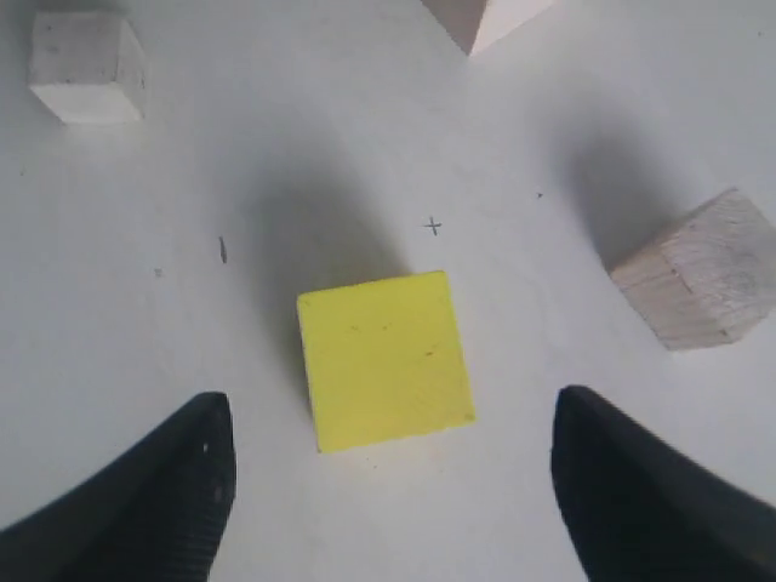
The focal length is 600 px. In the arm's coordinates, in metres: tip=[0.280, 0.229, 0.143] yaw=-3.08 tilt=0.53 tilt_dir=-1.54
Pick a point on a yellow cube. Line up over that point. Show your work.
Yellow cube: at (383, 354)
Where the gripper would land: (379, 406)
Offset right in the picture ≈ 0.002 m
Offset up in the picture ≈ 0.019 m
Picture right, in the arm's axes = (cos(yaw), sin(yaw)) = (cos(-3.08), sin(-3.08)) = (-0.998, -0.062)
Picture up, in the arm's axes = (-sin(yaw), cos(yaw)) = (0.062, -0.998)
Move = offset right × picture right + offset up × picture up = 0.002 × (-0.998, -0.062) + 0.019 × (0.062, -0.998) = (-0.001, -0.019) m
Target = tip + move = (0.280, 0.229) + (-0.001, -0.019) = (0.279, 0.210) m
Distance to move = √((-0.001)² + (-0.019)²) = 0.019 m
Lined up already (within 0.02 m)? 0.019 < 0.02, so yes
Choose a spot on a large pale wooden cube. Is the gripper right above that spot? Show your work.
Large pale wooden cube: at (701, 284)
Where the gripper would land: (379, 406)
Offset right in the picture ≈ 0.137 m
Offset up in the picture ≈ 0.052 m
Picture right, in the arm's axes = (cos(yaw), sin(yaw)) = (cos(-3.08), sin(-3.08)) = (-0.998, -0.062)
Picture up, in the arm's axes = (-sin(yaw), cos(yaw)) = (0.062, -0.998)
Move = offset right × picture right + offset up × picture up = 0.137 × (-0.998, -0.062) + 0.052 × (0.062, -0.998) = (-0.134, -0.060) m
Target = tip + move = (0.280, 0.229) + (-0.134, -0.060) = (0.146, 0.169) m
Distance to move = √((-0.134)² + (-0.060)²) = 0.147 m
Lined up (within 0.02 m)? 0.147 ≥ 0.02, so no
